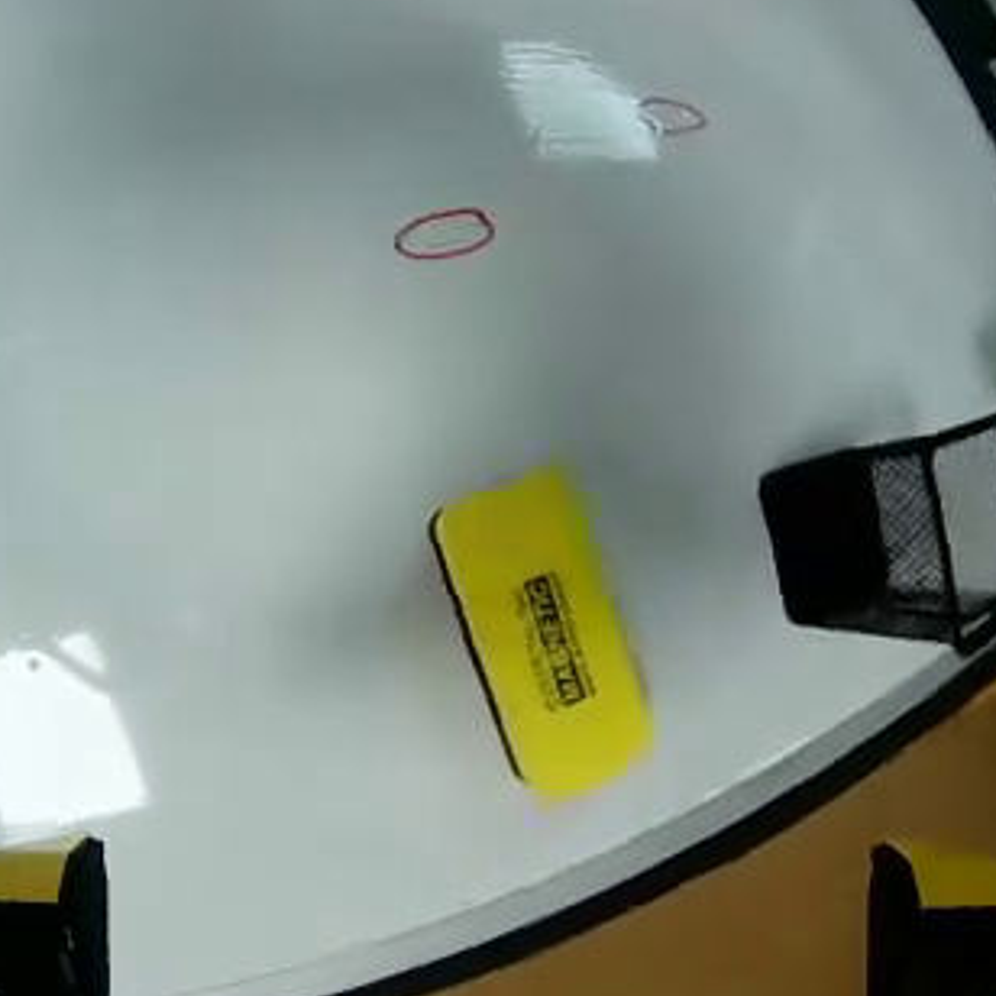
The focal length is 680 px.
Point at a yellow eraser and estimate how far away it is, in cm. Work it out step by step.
Position in the image: (525, 577)
Opposite edges: (495, 488), (598, 784)
Size in pixels = sqrt((598 - 495)**2 + (784 - 488)**2) = 313 px
Actual size ~ 11.1 cm
Depth = focal length * actual size / size in pixels = 680 * 11.1 / 313 = 24.1 cm
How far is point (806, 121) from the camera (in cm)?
31.1
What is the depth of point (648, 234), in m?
0.273
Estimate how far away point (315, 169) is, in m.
0.231
